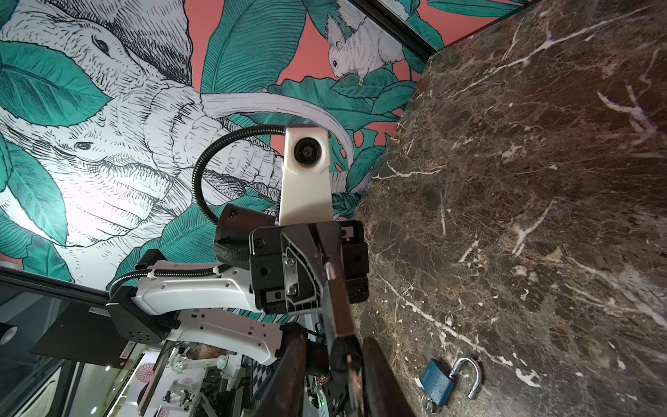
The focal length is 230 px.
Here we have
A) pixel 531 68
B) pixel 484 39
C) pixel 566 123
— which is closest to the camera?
pixel 566 123

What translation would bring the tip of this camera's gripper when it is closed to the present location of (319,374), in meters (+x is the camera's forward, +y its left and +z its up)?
(0.414, 0.025, -0.271)

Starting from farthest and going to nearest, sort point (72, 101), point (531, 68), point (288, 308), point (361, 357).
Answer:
point (72, 101), point (531, 68), point (288, 308), point (361, 357)

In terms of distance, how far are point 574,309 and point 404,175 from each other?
1.247ft

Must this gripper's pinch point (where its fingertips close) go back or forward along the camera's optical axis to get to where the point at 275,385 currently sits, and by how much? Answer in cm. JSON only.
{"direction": "back", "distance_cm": 2.8}

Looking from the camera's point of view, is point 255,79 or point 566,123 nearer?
point 566,123

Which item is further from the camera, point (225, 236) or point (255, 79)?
point (255, 79)

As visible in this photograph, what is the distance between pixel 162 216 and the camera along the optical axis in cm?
66.8

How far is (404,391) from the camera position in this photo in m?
0.347

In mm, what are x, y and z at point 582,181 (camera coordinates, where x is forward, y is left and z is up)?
(247, -267, 35)

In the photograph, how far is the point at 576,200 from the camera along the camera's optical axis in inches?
9.67

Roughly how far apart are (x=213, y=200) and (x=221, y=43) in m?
0.382

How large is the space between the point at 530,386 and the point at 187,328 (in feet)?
1.527

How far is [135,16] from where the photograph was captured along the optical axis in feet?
1.757

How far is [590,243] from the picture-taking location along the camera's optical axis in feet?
0.735

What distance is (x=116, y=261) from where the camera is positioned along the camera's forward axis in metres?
0.679

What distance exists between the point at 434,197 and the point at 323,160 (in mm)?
325

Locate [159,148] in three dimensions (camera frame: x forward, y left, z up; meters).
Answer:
(0.618, 0.453, 0.167)

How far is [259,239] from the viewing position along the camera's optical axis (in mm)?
190

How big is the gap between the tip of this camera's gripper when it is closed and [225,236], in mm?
199

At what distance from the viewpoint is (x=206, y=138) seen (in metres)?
0.637

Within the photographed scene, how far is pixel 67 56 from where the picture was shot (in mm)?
527

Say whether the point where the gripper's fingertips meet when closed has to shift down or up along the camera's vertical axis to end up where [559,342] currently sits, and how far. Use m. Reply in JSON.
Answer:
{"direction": "down", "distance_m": 0.060}

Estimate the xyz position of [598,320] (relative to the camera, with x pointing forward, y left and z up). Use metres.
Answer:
(0.202, -0.232, -0.084)

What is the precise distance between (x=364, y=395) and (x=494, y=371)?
0.267 metres

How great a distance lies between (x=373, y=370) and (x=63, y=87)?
2.789 ft
